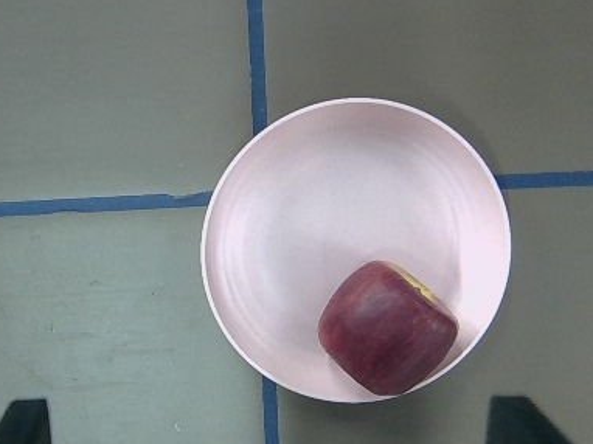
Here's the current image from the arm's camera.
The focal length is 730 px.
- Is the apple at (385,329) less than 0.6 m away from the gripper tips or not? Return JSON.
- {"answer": true}
